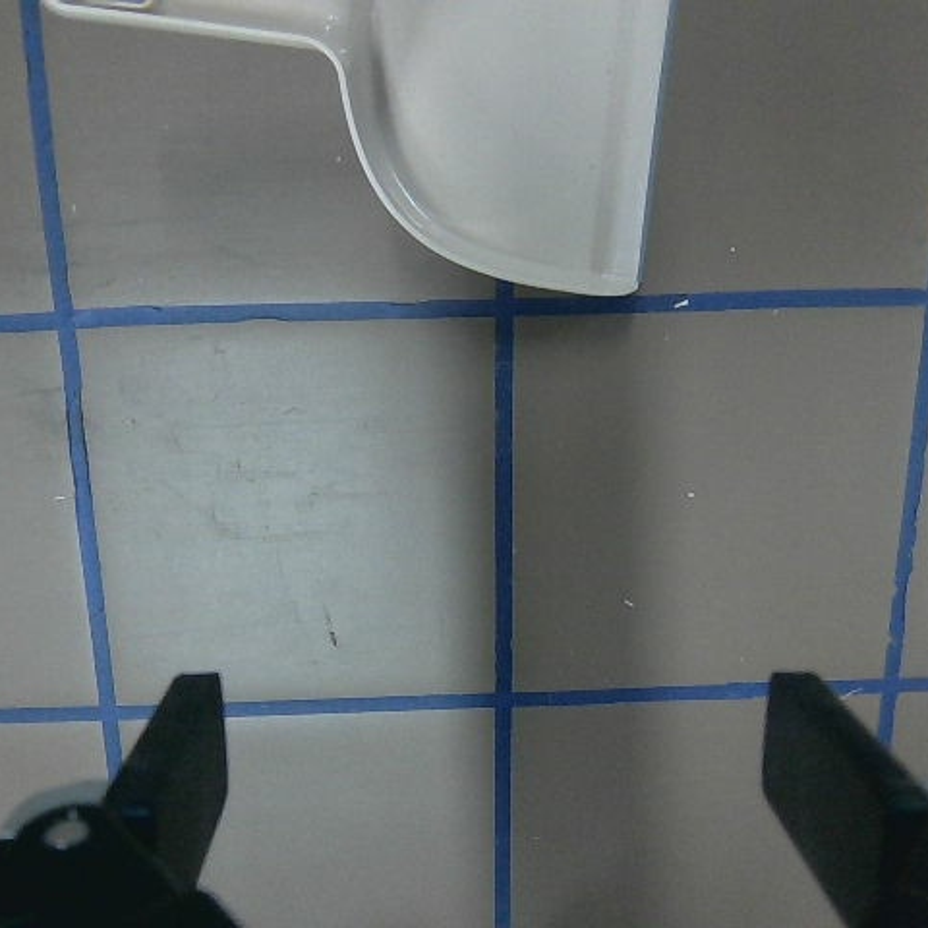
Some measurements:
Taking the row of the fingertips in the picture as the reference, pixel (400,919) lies below it.
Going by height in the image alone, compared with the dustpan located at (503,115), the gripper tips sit lower.
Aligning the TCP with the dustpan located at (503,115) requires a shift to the right.
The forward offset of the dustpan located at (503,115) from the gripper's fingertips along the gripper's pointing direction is 34.7 cm.
